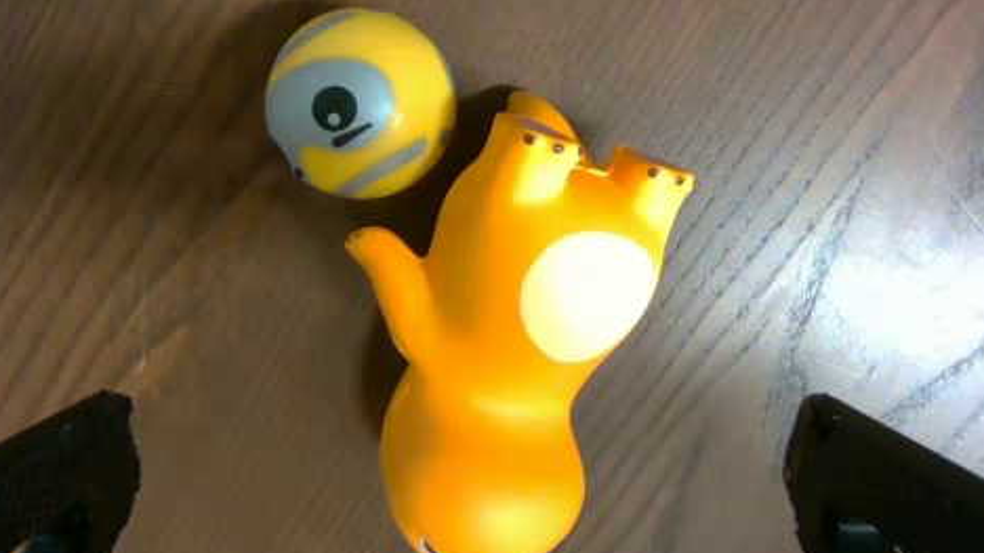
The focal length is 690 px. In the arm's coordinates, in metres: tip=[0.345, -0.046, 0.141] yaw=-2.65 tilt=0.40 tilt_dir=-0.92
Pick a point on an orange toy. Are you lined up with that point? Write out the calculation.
Orange toy: at (522, 297)
Going straight down, the gripper lands at: (470, 296)
Offset right in the image ≈ 0.013 m
Offset up in the image ≈ 0.001 m
Image right, in the arm's axes = (cos(yaw), sin(yaw)) = (cos(-2.65), sin(-2.65)) = (-0.882, -0.472)
Image up, in the arm's axes = (-sin(yaw), cos(yaw)) = (0.472, -0.882)
Move = offset right × image right + offset up × image up = 0.013 × (-0.882, -0.472) + 0.001 × (0.472, -0.882) = (-0.011, -0.007) m
Goal = tip + move = (0.345, -0.046) + (-0.011, -0.007) = (0.334, -0.053) m
Distance to move = √((-0.011)² + (-0.007)²) = 0.013 m
Lined up (within 0.02 m)? 0.013 < 0.02, so yes
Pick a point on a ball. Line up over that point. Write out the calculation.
Ball: at (358, 101)
Going straight down, the gripper lands at: (470, 296)
Offset right in the image ≈ -0.032 m
Offset up in the image ≈ 0.052 m
Image right, in the arm's axes = (cos(yaw), sin(yaw)) = (cos(-2.65), sin(-2.65)) = (-0.882, -0.472)
Image up, in the arm's axes = (-sin(yaw), cos(yaw)) = (0.472, -0.882)
Move = offset right × image right + offset up × image up = -0.032 × (-0.882, -0.472) + 0.052 × (0.472, -0.882) = (0.053, -0.031) m
Goal = tip + move = (0.345, -0.046) + (0.053, -0.031) = (0.398, -0.077) m
Distance to move = √(0.053² + (-0.031)²) = 0.061 m
Lined up before the move (within 0.02 m)? 0.061 ≥ 0.02, so no
